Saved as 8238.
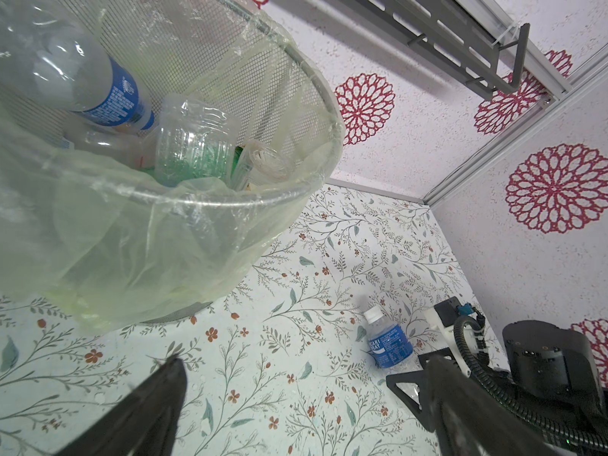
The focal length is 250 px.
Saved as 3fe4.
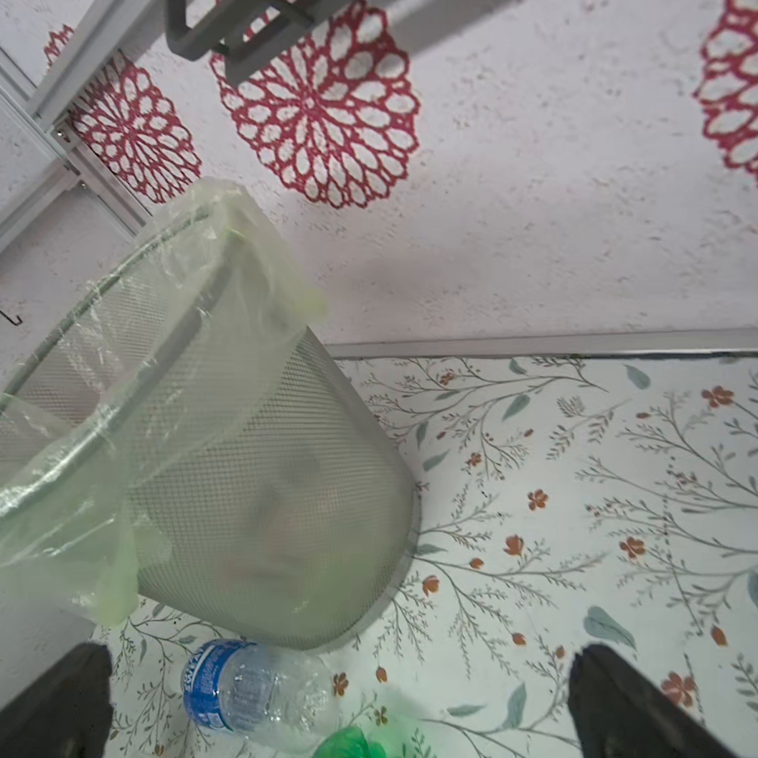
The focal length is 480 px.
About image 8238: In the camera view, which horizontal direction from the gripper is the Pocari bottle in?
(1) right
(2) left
(2)
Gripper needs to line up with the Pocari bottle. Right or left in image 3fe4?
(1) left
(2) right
(1)
